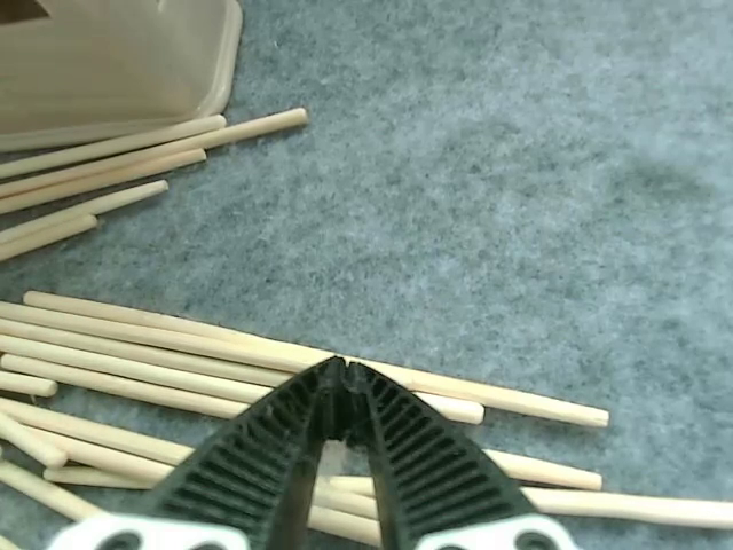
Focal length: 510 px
The z-distance from the camera to the point at (454, 254) is sixteen centimetres.
The distance from the camera to the point at (464, 189) is seventeen centimetres.
For the point at (631, 437) versus the point at (495, 290), closer to the camera is the point at (631, 437).
